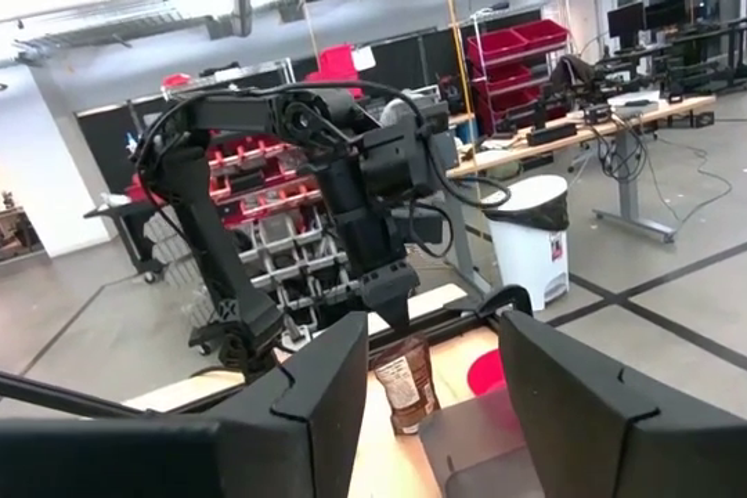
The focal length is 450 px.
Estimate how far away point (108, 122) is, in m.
4.397
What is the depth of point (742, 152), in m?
3.744
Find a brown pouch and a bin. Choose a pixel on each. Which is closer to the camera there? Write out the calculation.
Brown pouch: pixel (404, 372), depth ≈ 52.5 cm
Bin: pixel (530, 222), depth ≈ 213.5 cm
Compare the depths: 52.5 < 213.5
Answer: brown pouch
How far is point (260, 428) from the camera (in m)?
0.043
